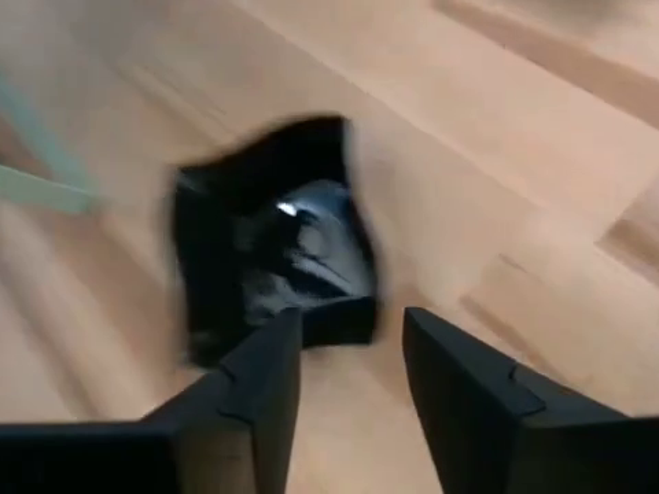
Prompt: In this picture, how far from the camera is the surface at (500, 50) in m? Roughly is fine. Leave out the unit.
Response: 0.18

Prompt: From where this photo was taken, how far away is the surface at (279, 91) in m? Roughly is fine. Leave out the unit.
Response: 0.21

Prompt: Looking at this photo, what's the depth of the surface at (254, 170) in m? Roughly is fine. Leave out the unit.
Response: 0.18

Prompt: How much distance separates the camera from the surface at (302, 113) in m? Roughly is fine. Leave out the unit.
Response: 0.21

Prompt: How far is the surface at (279, 91) away from the surface at (500, 50) in m? Roughly is fine. Leave out the unit.
Response: 0.10

Prompt: Tell me the distance between the camera and the surface at (552, 292). [m] Roughly is fine. Leave out the unit.
Response: 0.16

Prompt: Quick one: depth of the surface at (542, 176) in m? Roughly is fine. Leave out the unit.
Response: 0.17

